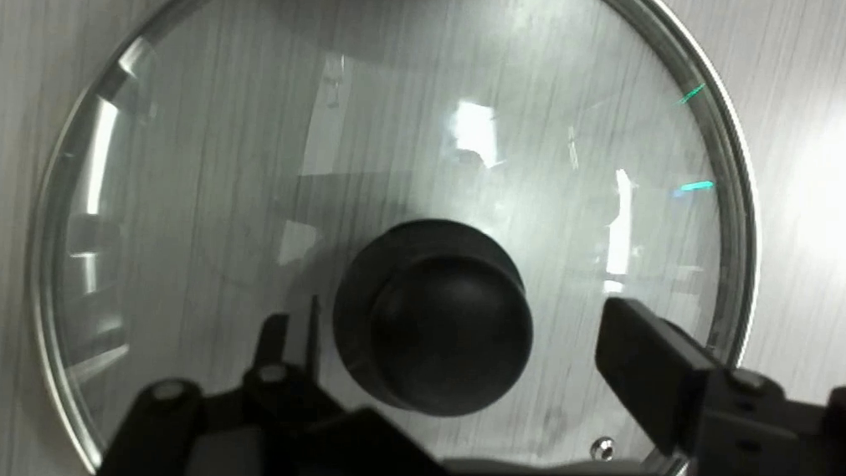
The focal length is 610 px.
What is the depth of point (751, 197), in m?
0.226
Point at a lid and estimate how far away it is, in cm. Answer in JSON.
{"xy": [349, 94], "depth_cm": 21.2}
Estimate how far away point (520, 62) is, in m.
0.216
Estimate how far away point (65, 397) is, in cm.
22.0
